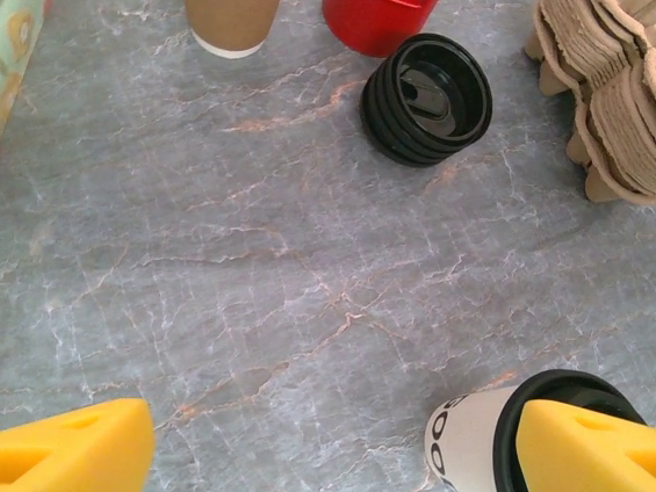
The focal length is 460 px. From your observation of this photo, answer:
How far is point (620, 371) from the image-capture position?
1.207 feet

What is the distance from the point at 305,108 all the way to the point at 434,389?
0.24 m

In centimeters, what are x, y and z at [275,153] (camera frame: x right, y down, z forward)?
(-4.0, -7.1, 35.1)

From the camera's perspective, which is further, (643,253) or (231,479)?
(643,253)

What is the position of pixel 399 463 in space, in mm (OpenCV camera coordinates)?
(48, 147, 304)

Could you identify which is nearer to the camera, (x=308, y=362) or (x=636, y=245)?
(x=308, y=362)

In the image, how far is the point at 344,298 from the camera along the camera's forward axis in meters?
0.33

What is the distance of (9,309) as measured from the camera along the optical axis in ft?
0.90

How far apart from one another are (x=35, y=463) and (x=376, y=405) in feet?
0.87

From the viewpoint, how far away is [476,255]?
0.37 metres

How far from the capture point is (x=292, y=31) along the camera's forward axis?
0.39 metres

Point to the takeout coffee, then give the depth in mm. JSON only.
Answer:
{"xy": [468, 442], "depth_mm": 245}

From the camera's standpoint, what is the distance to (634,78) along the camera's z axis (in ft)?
1.11

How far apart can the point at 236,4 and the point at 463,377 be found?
306mm

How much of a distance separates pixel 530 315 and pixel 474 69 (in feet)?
0.65

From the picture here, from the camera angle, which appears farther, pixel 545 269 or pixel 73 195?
pixel 545 269

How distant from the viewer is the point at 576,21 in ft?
1.20

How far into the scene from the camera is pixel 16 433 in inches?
2.92
